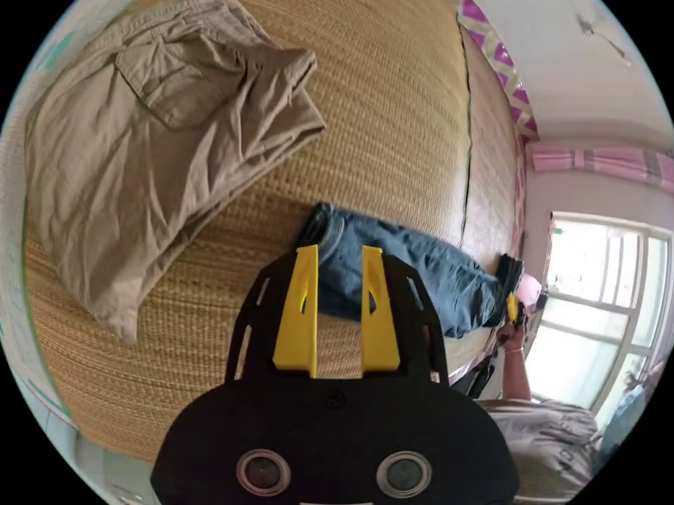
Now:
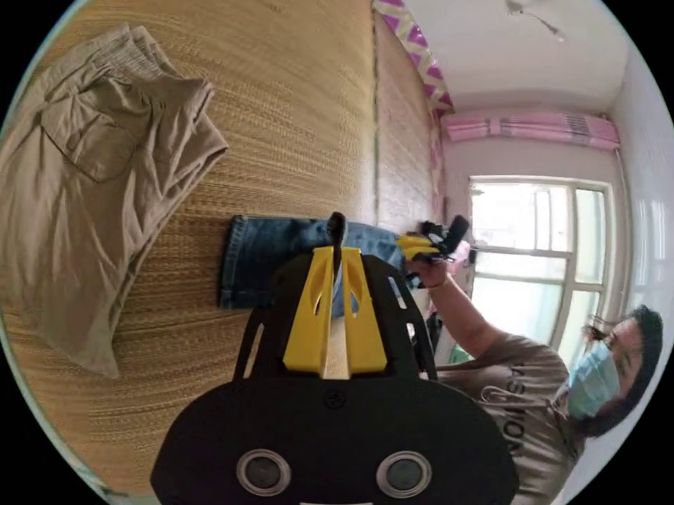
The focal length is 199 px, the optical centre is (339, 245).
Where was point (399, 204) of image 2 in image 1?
[483, 230]
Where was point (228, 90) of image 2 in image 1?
[328, 74]
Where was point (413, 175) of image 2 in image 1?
[498, 201]
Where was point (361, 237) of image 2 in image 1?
[444, 257]
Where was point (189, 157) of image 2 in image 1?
[281, 126]
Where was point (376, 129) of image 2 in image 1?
[470, 143]
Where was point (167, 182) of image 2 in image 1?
[252, 146]
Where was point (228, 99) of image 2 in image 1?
[327, 82]
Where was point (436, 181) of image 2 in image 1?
[518, 212]
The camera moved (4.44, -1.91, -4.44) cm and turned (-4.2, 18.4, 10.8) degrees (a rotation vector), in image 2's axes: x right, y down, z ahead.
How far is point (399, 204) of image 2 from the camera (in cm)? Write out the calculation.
In image 1: (483, 230)
Lens distortion: too large to triangulate
Estimated depth ≈ 90.5 cm
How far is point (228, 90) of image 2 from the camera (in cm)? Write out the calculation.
In image 1: (328, 74)
Lens distortion: too large to triangulate
Estimated depth ≈ 26.1 cm
